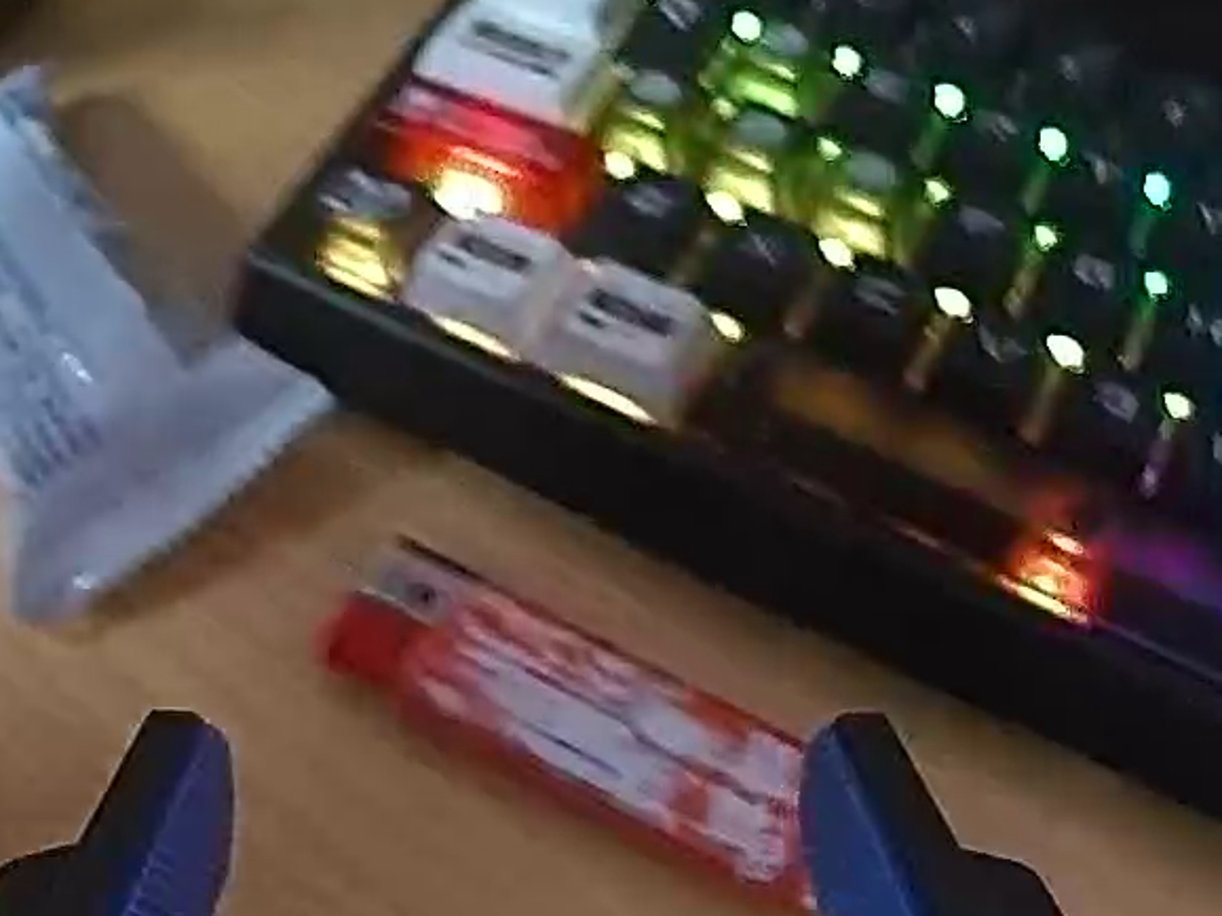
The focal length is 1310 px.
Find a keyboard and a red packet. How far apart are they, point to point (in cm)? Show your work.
Keyboard: at (1149, 321), depth ≈ 17.3 cm
Red packet: at (600, 733), depth ≈ 17.0 cm
Gap in the image plane ≈ 9.8 cm
Depth gap = 17.3 − 17.0 = 0.3 cm
Straight-line distance = √(gap in the image plane² + depth gap²) = √(9.8² + 0.3²) = 9.8 cm
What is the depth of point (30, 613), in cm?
18.7
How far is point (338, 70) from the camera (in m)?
0.253
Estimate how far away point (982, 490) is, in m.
0.169
